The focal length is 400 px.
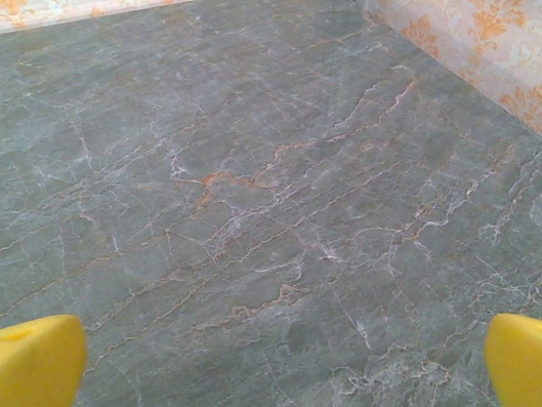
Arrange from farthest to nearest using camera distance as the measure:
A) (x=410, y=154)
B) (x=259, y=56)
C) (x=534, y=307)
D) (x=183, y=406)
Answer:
(x=259, y=56) → (x=410, y=154) → (x=534, y=307) → (x=183, y=406)

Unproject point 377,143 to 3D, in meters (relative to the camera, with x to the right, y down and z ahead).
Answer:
(0.067, -0.038, 0.249)

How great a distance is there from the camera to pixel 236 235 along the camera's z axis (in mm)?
205

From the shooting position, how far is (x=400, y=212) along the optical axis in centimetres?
21.1

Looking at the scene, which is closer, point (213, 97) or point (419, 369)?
point (419, 369)

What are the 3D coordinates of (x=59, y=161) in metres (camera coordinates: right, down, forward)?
(-0.129, -0.026, 0.246)

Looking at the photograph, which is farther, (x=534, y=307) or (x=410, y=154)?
(x=410, y=154)

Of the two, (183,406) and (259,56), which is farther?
(259,56)

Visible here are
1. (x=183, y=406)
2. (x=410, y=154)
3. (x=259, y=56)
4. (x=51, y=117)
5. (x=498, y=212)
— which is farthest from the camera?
(x=259, y=56)

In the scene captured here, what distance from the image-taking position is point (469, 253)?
19.3cm

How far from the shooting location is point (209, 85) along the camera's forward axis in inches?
11.70

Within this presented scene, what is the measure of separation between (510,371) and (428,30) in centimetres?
37.7

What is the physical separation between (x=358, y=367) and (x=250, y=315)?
0.049 meters

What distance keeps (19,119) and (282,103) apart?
0.181 meters

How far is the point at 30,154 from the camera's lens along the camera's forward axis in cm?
25.1

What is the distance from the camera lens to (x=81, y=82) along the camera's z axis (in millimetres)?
305

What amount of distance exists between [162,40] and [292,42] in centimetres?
11.5

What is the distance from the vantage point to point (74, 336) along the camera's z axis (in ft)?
0.305

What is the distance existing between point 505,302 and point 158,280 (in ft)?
0.515

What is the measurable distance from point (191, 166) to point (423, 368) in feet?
0.525

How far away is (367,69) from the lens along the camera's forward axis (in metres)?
0.308

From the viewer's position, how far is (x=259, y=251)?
198 mm

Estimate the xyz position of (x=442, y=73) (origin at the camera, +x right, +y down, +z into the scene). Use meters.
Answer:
(0.133, -0.101, 0.302)
